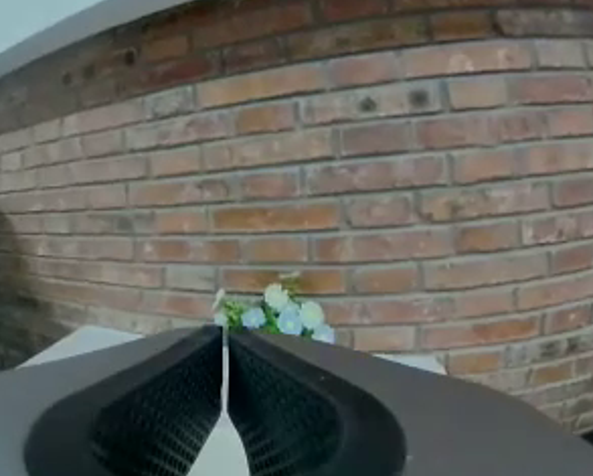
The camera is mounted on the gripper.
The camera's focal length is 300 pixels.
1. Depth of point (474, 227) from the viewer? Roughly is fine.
502 mm.
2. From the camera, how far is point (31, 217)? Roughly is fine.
624 mm.
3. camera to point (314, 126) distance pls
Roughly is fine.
492 mm.
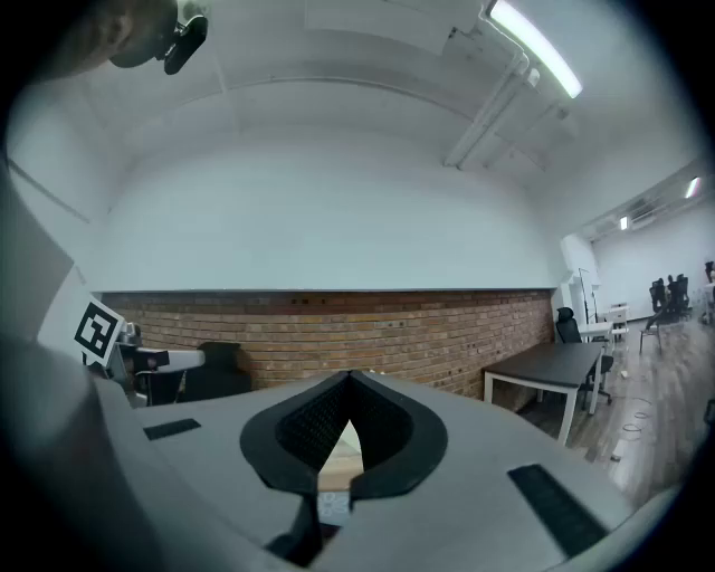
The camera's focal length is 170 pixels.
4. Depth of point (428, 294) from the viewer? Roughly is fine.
1227 mm.
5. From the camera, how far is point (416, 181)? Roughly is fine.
1297 mm.
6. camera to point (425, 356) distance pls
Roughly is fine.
1117 mm.
